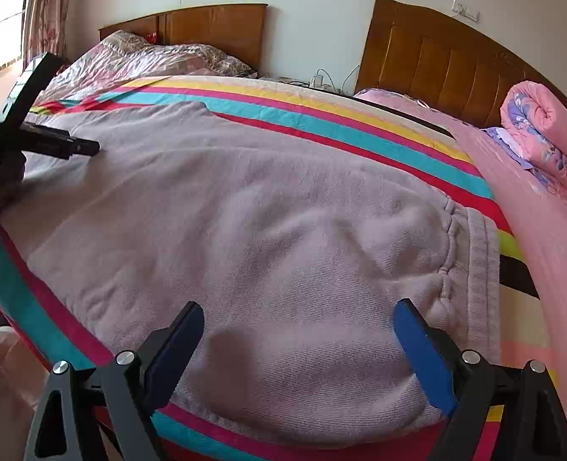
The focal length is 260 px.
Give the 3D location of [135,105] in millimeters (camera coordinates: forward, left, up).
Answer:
(371, 267, 223)

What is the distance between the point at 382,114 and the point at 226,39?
1.41 meters

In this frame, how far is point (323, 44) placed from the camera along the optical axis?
4.048 feet

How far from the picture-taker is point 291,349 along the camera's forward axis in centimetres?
10.9

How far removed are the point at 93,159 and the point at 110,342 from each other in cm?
21.8

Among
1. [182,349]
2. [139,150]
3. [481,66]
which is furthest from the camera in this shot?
[481,66]

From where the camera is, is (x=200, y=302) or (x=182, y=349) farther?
(x=200, y=302)

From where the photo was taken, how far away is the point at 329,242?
15.0 cm

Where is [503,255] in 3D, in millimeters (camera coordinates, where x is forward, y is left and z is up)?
(197, -227, -24)

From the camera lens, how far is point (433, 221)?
0.16 meters

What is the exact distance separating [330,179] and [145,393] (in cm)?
17.6

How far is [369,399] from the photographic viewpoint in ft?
0.30

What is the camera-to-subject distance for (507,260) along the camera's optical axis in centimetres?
19.1

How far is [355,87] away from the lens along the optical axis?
1.25 metres

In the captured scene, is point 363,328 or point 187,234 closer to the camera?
point 363,328

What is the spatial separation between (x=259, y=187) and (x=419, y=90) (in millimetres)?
1390

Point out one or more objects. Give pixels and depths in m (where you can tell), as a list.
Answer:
- elastic waistband (483,277): 0.136 m
- rolled pink quilt (553,138)
- pants (256,218): 0.167 m
- wooden headboard (445,70): 0.996 m
- pink sheet (559,252)

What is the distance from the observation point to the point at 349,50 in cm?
121.9
